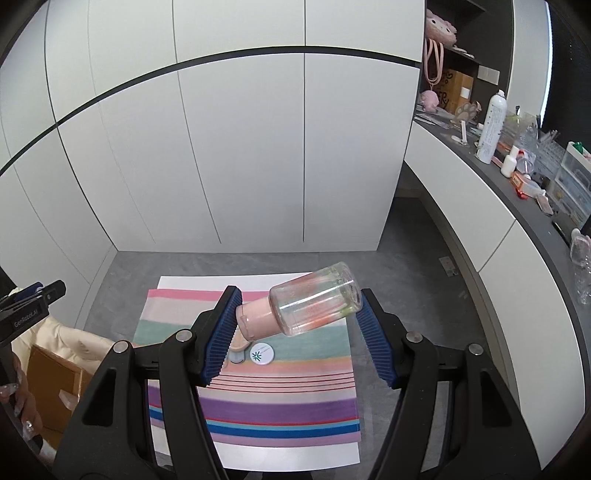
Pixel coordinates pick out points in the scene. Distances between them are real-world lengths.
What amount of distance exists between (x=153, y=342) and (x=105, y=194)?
99.8 cm

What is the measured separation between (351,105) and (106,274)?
5.663 feet

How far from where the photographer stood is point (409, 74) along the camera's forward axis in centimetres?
61.2

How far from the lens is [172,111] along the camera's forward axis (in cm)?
70.4

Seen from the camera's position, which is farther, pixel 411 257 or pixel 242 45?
pixel 411 257

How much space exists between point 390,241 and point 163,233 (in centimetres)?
137.3

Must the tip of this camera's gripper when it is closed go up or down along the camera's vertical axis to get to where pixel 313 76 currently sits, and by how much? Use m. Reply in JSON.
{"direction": "up", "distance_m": 0.577}

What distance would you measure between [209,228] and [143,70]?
858mm

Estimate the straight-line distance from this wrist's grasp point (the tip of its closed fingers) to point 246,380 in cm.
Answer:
43.9

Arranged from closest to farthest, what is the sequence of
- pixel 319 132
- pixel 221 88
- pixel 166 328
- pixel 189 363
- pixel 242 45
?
pixel 189 363
pixel 166 328
pixel 242 45
pixel 221 88
pixel 319 132

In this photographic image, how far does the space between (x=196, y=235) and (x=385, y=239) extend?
1.126 metres

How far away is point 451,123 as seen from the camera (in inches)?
28.74

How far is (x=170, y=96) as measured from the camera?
65.9 cm

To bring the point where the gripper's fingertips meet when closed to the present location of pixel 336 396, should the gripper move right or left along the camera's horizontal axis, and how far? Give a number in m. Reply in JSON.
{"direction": "right", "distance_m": 0.087}

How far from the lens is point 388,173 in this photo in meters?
0.926

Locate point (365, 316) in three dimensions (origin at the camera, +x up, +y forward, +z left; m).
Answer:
(-0.039, 0.098, -0.032)

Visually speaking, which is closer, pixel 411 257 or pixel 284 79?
pixel 284 79

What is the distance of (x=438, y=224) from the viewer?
1.417 metres

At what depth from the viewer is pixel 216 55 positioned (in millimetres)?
574

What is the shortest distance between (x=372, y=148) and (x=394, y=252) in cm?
68.8

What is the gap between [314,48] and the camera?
577mm

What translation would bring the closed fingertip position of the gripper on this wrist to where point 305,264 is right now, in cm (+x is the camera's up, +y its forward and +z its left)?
(-13.5, 109.8, -4.8)

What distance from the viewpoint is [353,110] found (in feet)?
2.414

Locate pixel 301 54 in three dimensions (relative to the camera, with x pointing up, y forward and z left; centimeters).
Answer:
(60.1, 59.0, -1.8)

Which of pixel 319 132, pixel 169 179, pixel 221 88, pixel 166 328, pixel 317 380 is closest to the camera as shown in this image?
pixel 317 380

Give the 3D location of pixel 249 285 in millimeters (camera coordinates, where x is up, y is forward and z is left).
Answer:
(-146, 621, 131)

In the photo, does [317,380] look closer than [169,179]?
Yes
